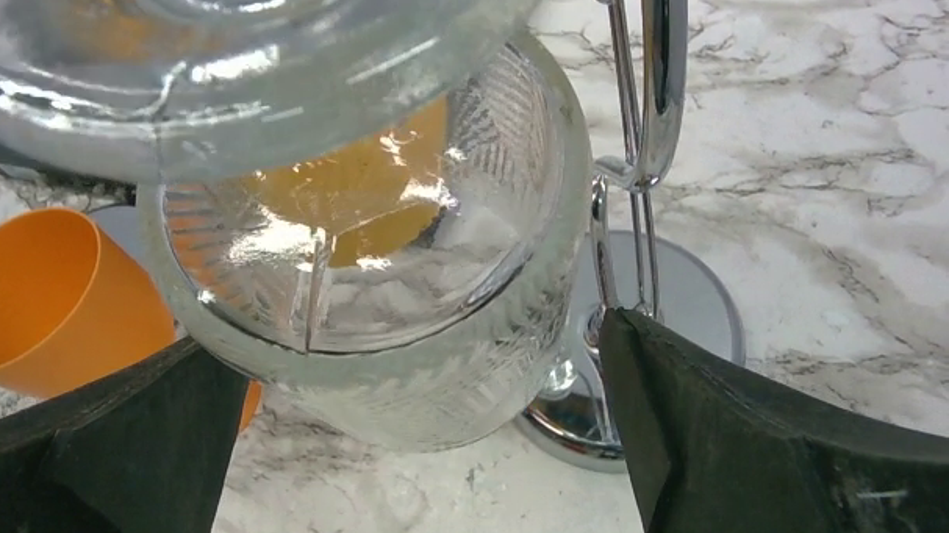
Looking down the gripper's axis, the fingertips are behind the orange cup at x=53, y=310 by 4.0 inches.
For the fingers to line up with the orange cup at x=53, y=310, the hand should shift 8.1 inches left.
